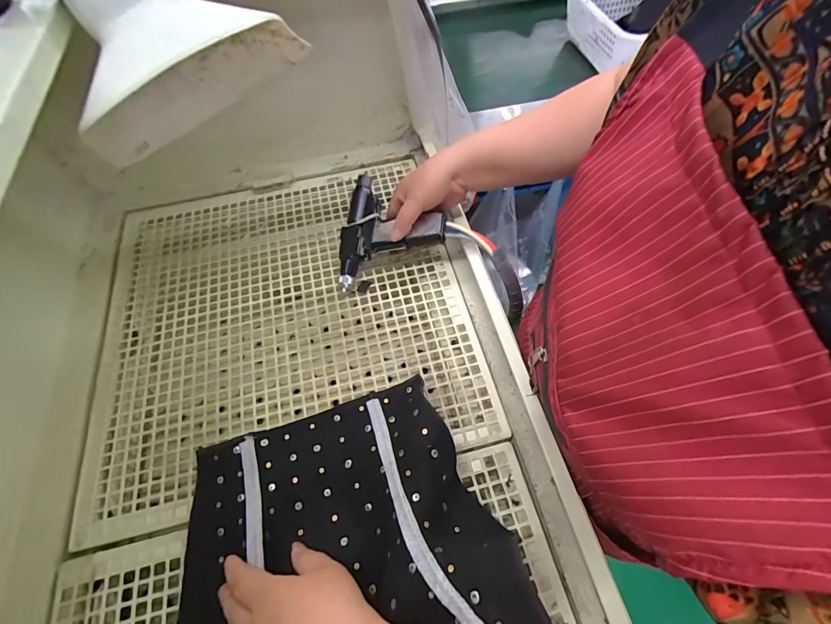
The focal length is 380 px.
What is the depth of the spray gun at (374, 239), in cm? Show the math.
Edges: (342, 291), (446, 215)
True size ≈ 16.5 cm
Size in the image = √((446 − 342)² + (291 − 215)²) = 129 px
Distance from the camera = focal length × true size / size in the image = 380 × 16.5 / 129 = 48.6 cm
